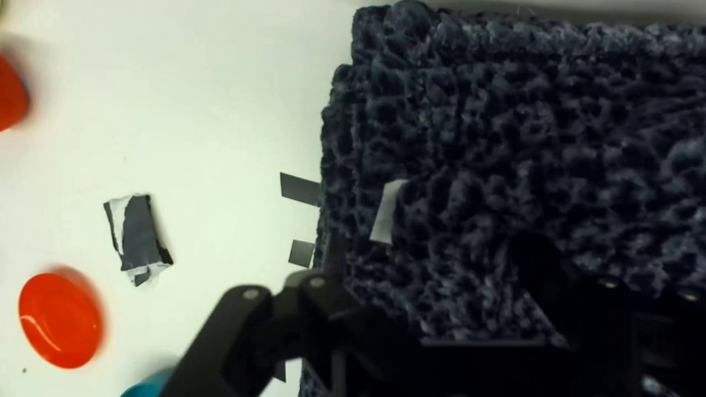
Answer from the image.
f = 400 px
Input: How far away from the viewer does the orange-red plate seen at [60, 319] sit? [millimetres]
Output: 394 mm
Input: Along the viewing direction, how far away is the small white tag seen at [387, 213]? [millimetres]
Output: 167 mm
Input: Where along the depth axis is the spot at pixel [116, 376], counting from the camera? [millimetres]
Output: 396 mm
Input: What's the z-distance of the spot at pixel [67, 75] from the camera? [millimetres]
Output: 361 mm
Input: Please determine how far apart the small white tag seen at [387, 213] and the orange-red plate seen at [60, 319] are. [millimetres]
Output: 391 mm
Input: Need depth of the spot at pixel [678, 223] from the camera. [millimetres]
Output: 139 mm
